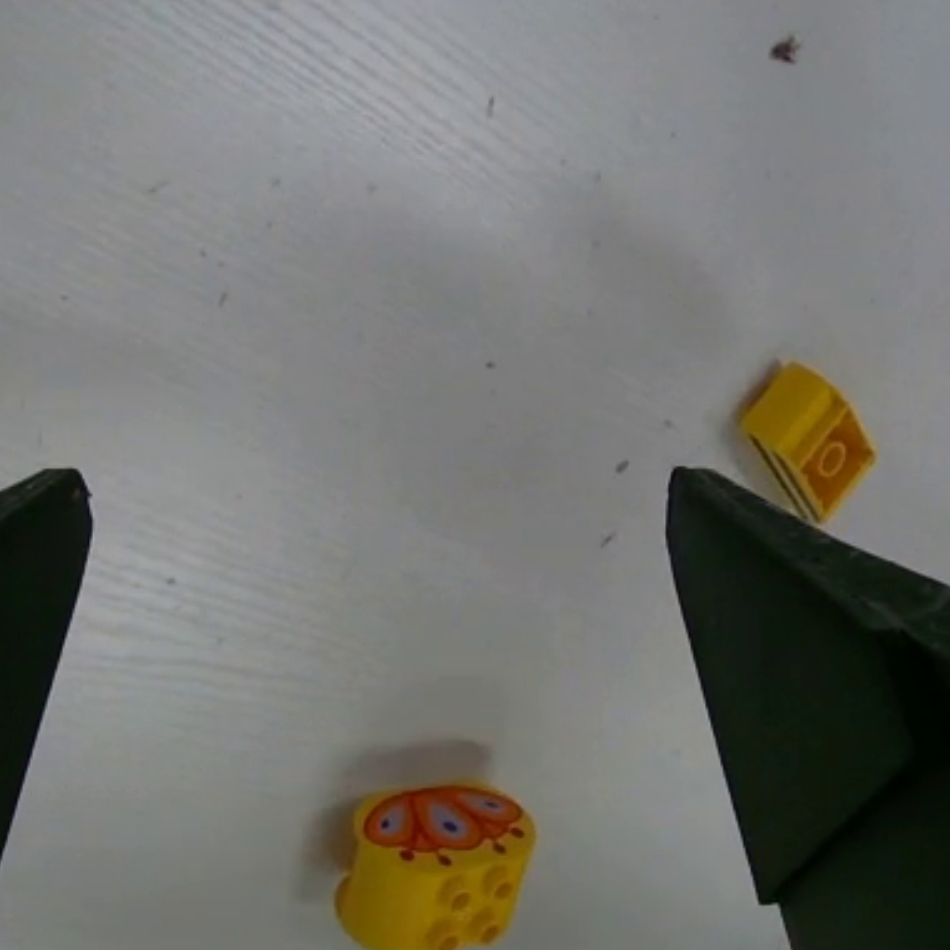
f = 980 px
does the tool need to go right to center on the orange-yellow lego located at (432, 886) yep
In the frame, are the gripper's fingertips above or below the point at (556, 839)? above
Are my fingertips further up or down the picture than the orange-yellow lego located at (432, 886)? up
